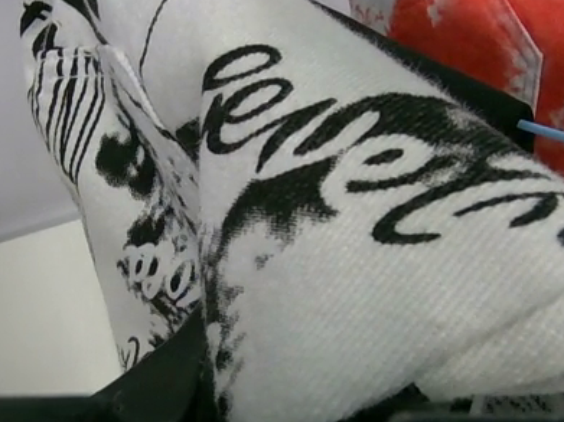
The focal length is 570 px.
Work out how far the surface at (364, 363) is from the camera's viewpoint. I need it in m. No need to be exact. 0.07 metres
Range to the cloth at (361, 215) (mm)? 76 millimetres
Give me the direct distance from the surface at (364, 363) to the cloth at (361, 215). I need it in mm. 20 millimetres
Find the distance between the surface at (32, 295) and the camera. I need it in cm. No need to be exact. 53 centimetres
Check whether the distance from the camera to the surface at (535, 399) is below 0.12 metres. yes
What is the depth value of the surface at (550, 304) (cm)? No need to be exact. 7 centimetres
